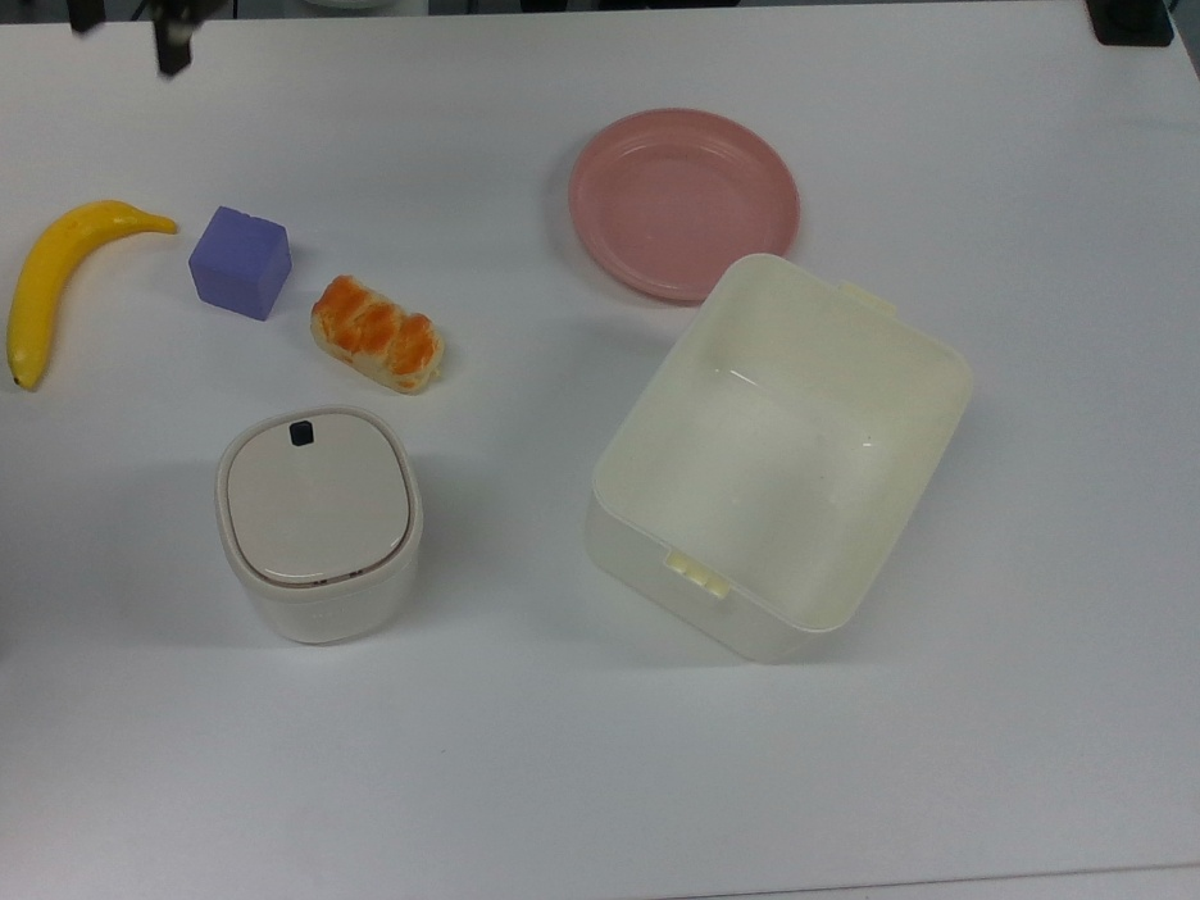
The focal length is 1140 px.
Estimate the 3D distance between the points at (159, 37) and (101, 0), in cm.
6.5
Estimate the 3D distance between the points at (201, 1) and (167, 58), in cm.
5.4
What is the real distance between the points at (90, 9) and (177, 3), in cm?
8.8
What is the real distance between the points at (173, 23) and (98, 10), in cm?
7.4
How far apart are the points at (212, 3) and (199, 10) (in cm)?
1.4
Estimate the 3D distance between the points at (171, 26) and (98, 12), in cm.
7.1
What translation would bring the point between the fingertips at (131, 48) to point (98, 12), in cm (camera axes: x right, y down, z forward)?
-2.0, -2.1, 0.3
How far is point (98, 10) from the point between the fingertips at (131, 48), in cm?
2.9
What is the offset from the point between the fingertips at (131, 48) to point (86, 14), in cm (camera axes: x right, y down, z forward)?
-2.4, -1.7, -0.5
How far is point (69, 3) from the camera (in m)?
0.63
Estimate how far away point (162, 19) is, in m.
0.60
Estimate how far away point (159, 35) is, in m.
0.61
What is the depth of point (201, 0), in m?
0.58
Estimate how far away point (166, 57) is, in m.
0.62
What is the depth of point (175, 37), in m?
0.61
